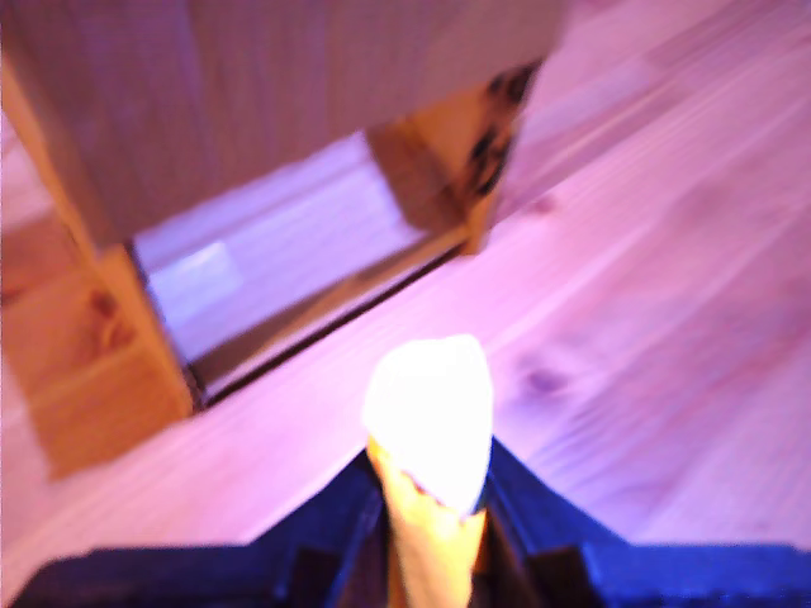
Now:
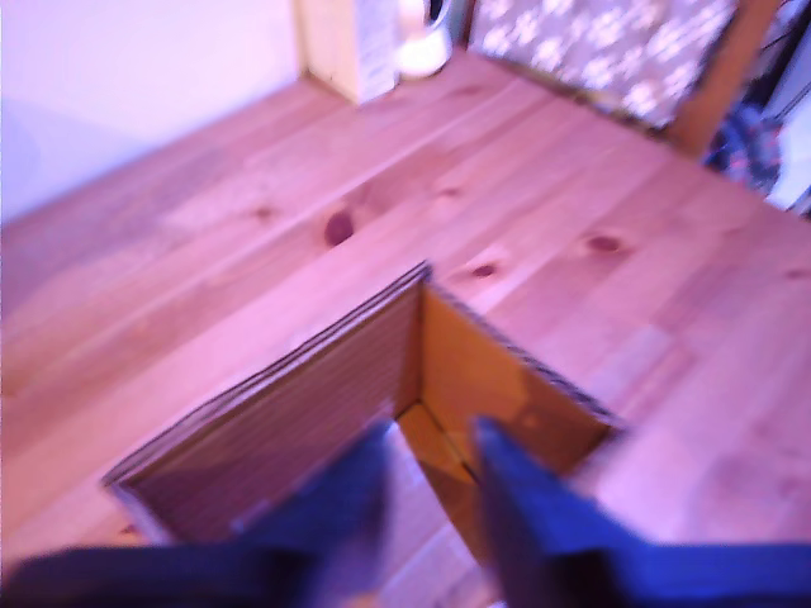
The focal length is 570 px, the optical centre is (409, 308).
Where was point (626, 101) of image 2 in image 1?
out of view
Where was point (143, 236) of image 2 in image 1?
out of view
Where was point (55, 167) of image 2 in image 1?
out of view
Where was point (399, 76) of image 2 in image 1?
out of view
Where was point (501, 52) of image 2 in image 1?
out of view
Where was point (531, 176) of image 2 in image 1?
out of view
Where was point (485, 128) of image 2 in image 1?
out of view
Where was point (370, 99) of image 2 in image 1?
out of view
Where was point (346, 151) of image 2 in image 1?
out of view
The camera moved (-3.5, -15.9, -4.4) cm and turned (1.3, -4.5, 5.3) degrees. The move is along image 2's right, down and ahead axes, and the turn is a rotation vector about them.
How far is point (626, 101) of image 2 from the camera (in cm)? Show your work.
Same point in image 1: out of view, so can't triangulate
Depth ~ 64.1 cm
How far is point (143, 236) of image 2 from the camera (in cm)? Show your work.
Same point in image 1: out of view, so can't triangulate
Depth ~ 52.3 cm
